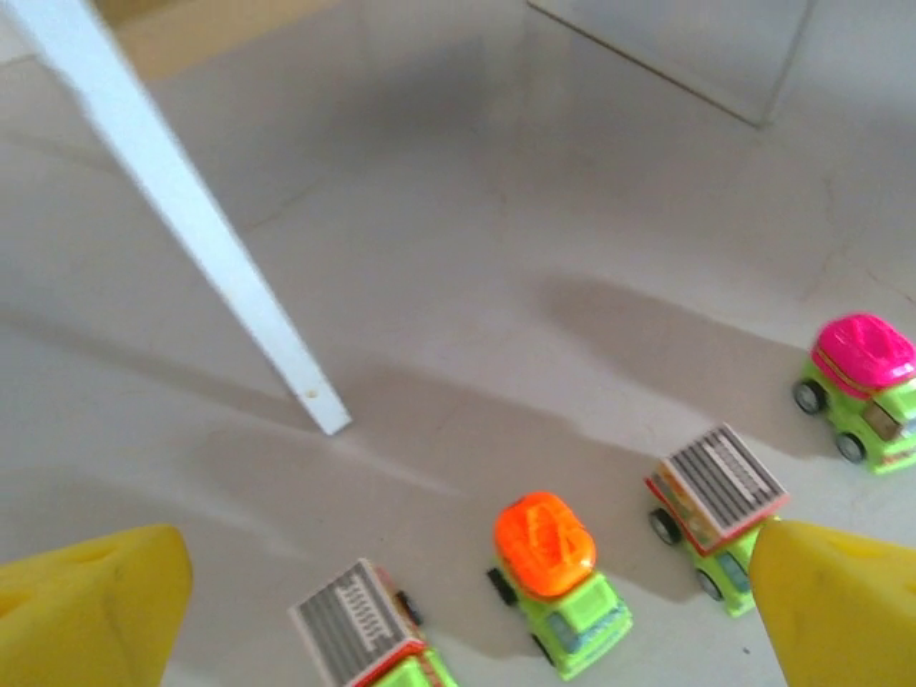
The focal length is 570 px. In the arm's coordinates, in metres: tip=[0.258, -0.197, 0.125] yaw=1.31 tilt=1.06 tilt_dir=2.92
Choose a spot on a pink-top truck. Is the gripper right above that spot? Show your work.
Pink-top truck: at (856, 379)
Going straight down, the gripper lands at: (496, 643)
Gap right in the picture ~ 0.129 m
Gap up in the picture ~ 0.075 m
Picture right, in the arm's axes = (cos(yaw), sin(yaw)) = (cos(1.31), sin(1.31)) = (0.258, 0.966)
Picture up, in the arm's axes = (-sin(yaw), cos(yaw)) = (-0.966, 0.258)
Move = gap right * picture right + gap up * picture up = 0.129 * (0.258, 0.966) + 0.075 * (-0.966, 0.258) = (-0.039, 0.144) m
Target = tip + move = (0.258, -0.197) + (-0.039, 0.144) = (0.219, -0.053) m
Length of the move = sqrt((-0.039)**2 + 0.144**2) = 0.149 m
Lined up (within 0.02 m)? 0.149 >= 0.02, so no
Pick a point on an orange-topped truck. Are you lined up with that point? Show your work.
Orange-topped truck: at (546, 576)
Going straight down, the gripper lands at: (496, 643)
Gap right in the picture ~ 0.016 m
Gap up in the picture ~ 0.014 m
Picture right, in the arm's axes = (cos(yaw), sin(yaw)) = (cos(1.31), sin(1.31)) = (0.258, 0.966)
Picture up, in the arm's axes = (-sin(yaw), cos(yaw)) = (-0.966, 0.258)
Move = gap right * picture right + gap up * picture up = 0.016 * (0.258, 0.966) + 0.014 * (-0.966, 0.258) = (-0.009, 0.019) m
Target = tip + move = (0.258, -0.197) + (-0.009, 0.019) = (0.249, -0.178) m
Length of the move = sqrt((-0.009)**2 + 0.019**2) = 0.021 m
Lined up (within 0.02 m)? 0.021 >= 0.02, so no
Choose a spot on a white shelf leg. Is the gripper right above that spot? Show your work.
White shelf leg: at (72, 39)
Going straight down, the gripper lands at: (496, 643)
Gap right in the picture ~ -0.066 m
Gap up in the picture ~ 0.078 m
Picture right, in the arm's axes = (cos(yaw), sin(yaw)) = (cos(1.31), sin(1.31)) = (0.258, 0.966)
Picture up, in the arm's axes = (-sin(yaw), cos(yaw)) = (-0.966, 0.258)
Move = gap right * picture right + gap up * picture up = -0.066 * (0.258, 0.966) + 0.078 * (-0.966, 0.258) = (-0.092, -0.044) m
Target = tip + move = (0.258, -0.197) + (-0.092, -0.044) = (0.166, -0.241) m
Length of the move = sqrt((-0.092)**2 + (-0.044)**2) = 0.102 m
Lined up (within 0.02 m)? 0.102 >= 0.02, so no
